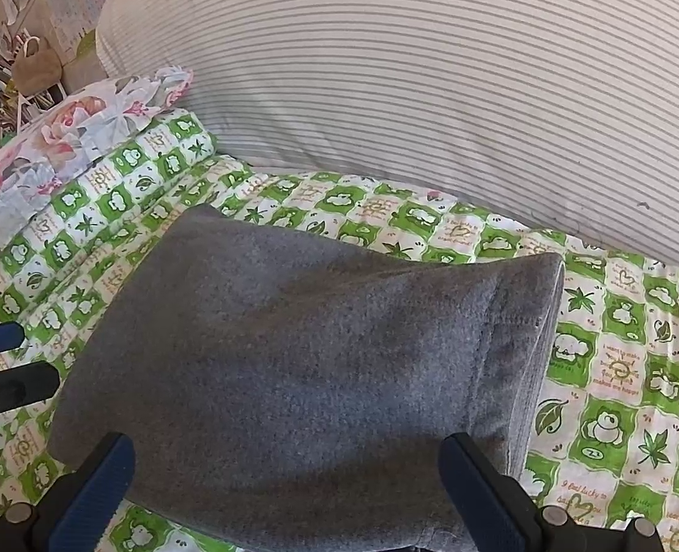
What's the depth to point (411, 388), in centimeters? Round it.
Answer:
17 centimeters.
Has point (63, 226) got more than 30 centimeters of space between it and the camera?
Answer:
yes
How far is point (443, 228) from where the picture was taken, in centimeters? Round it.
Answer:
Looks like 33 centimeters.
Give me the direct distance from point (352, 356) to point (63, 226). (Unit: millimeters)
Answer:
Looks like 402 millimeters.
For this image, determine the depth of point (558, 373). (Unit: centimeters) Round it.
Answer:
20 centimeters, roughly.
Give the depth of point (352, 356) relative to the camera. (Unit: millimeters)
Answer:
I'd say 180 millimeters.
